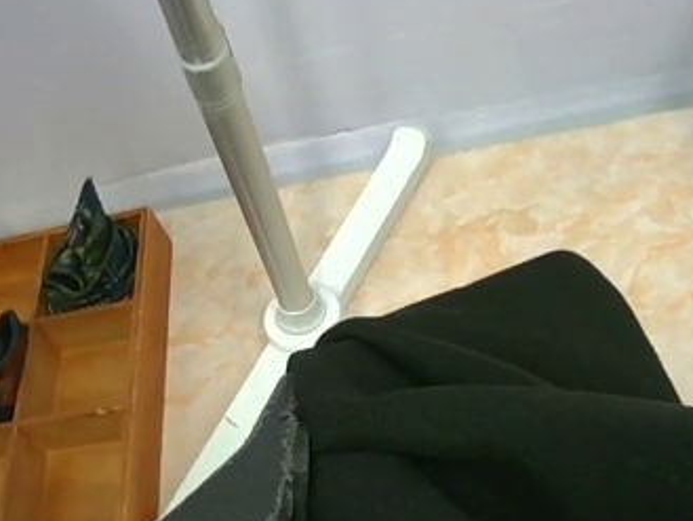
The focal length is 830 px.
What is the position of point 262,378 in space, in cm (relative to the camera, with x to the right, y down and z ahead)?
(-5.8, 8.1, 55.9)

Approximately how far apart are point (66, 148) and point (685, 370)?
0.512 meters

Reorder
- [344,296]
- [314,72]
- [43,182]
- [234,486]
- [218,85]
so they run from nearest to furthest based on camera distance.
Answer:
1. [234,486]
2. [218,85]
3. [344,296]
4. [314,72]
5. [43,182]

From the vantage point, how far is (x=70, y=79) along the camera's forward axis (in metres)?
0.640

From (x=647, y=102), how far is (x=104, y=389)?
47.1cm

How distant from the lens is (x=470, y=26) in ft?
2.060

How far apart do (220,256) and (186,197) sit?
81 millimetres

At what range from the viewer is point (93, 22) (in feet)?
1.977

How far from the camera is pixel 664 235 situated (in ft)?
1.902

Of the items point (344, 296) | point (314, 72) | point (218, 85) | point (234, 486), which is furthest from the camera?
point (314, 72)

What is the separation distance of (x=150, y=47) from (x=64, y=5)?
0.068 meters

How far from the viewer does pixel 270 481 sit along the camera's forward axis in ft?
0.309

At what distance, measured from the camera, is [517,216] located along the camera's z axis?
2.024 ft

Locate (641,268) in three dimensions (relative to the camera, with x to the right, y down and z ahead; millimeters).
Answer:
(201, 6, 568)

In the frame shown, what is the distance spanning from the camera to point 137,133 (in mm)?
690

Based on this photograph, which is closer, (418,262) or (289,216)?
(418,262)

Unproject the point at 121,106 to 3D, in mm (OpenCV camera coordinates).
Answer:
(-183, -124, 664)

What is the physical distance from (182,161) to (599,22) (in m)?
0.356

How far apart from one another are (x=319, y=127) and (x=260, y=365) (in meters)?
0.231

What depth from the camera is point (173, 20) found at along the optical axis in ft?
1.198

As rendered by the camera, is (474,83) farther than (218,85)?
Yes

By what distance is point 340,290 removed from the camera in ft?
1.928
